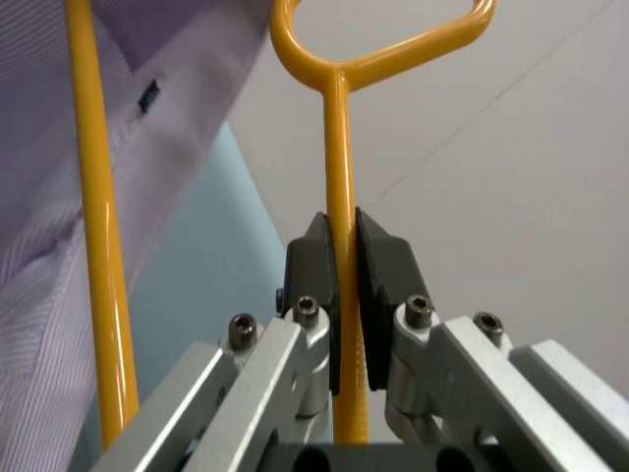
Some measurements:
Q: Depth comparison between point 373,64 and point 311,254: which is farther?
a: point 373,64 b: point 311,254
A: a
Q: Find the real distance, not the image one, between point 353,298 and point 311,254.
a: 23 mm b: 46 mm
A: a
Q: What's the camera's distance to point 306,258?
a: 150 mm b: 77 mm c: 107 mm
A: c
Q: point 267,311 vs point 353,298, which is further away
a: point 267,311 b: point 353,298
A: a
